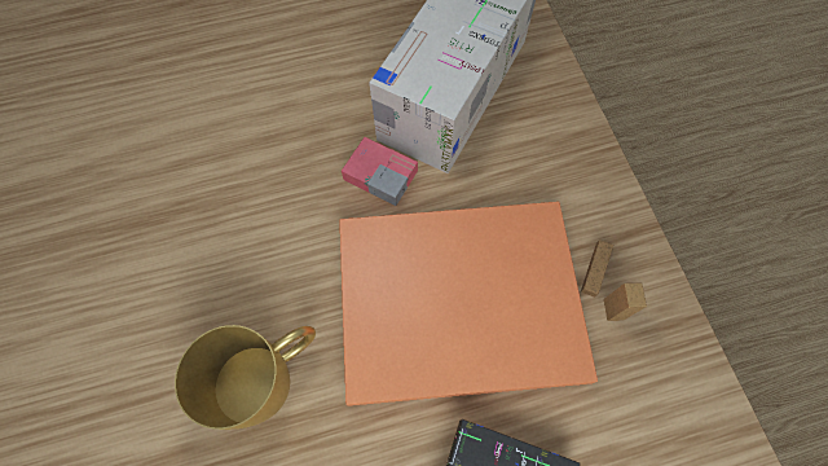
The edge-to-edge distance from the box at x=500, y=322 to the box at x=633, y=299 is 32 millimeters.
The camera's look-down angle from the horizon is 68°.
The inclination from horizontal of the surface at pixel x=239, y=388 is 0°.
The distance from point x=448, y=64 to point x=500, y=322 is 287 millimeters.
